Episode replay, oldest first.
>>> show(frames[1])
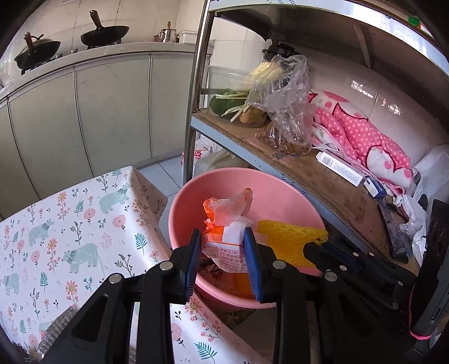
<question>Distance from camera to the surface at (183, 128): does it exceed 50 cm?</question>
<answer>yes</answer>
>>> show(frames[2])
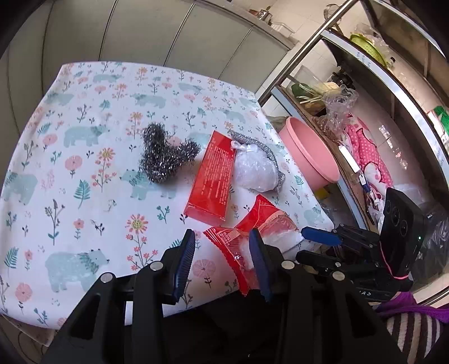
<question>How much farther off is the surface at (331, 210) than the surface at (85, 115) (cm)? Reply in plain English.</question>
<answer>Taking the surface at (85, 115) as the reference, the surface at (331, 210) is farther away by 58.2 cm.</answer>
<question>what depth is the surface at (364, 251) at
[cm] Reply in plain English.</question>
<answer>Relative to the camera, the surface at (364, 251) sits at a depth of 17.1 cm.</answer>
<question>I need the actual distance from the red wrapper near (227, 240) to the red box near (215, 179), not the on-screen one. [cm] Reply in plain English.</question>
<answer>The straight-line distance between the red wrapper near (227, 240) and the red box near (215, 179) is 7.6 cm.</answer>
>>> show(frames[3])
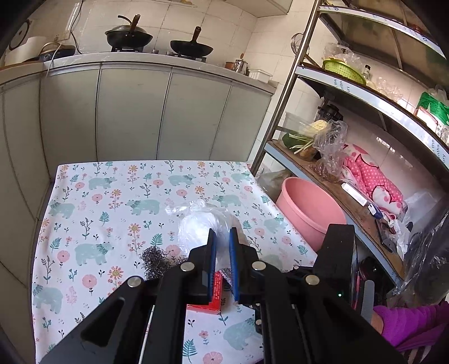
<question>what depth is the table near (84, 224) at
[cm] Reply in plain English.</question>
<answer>Looking through the camera, the table near (84, 224) is about 21.6 cm away.</answer>
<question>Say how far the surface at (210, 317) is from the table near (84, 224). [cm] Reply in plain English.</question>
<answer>The distance from the surface at (210, 317) to the table near (84, 224) is 24.2 cm.</answer>
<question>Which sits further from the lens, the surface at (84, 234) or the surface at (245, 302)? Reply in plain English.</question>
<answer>Of the surface at (245, 302) and the surface at (84, 234), the one sitting further away is the surface at (84, 234).</answer>
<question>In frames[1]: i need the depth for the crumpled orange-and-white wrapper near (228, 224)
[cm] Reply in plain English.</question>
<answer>The camera's distance to the crumpled orange-and-white wrapper near (228, 224) comes out to 12.1 cm.</answer>
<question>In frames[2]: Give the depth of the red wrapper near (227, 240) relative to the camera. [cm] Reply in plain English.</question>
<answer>Seen from the camera, the red wrapper near (227, 240) lies at a depth of 14.2 cm.</answer>
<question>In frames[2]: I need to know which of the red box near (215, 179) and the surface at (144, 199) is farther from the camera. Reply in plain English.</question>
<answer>Looking at the red box near (215, 179) and the surface at (144, 199), the one further back is the red box near (215, 179).</answer>
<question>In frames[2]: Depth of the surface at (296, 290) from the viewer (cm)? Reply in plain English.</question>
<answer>Looking through the camera, the surface at (296, 290) is about 6.0 cm away.</answer>
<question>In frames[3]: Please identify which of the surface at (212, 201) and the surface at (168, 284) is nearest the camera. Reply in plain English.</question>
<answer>The nearer to the camera, of the surface at (212, 201) and the surface at (168, 284), is the surface at (168, 284).</answer>
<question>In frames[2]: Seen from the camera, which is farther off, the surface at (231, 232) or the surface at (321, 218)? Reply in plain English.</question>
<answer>From the camera's viewpoint, the farther of the surface at (231, 232) and the surface at (321, 218) is the surface at (321, 218).</answer>
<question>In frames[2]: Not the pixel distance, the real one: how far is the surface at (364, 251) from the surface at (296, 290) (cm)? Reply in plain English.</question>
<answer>From the surface at (364, 251) to the surface at (296, 290) it is 20.4 cm.</answer>
